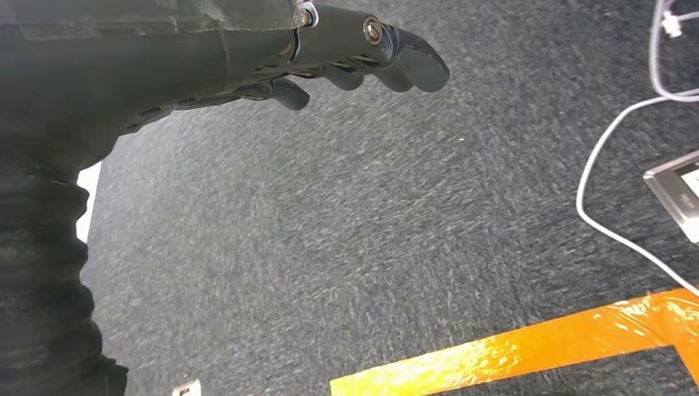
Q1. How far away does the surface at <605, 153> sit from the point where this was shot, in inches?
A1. 14.3 in

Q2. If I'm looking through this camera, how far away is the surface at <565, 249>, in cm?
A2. 36.5 cm

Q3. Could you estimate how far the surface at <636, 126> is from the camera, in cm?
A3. 35.3 cm

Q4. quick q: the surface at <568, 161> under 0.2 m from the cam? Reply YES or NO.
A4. NO

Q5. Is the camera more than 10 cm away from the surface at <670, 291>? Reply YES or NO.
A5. YES

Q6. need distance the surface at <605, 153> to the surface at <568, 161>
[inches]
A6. 1.3 in

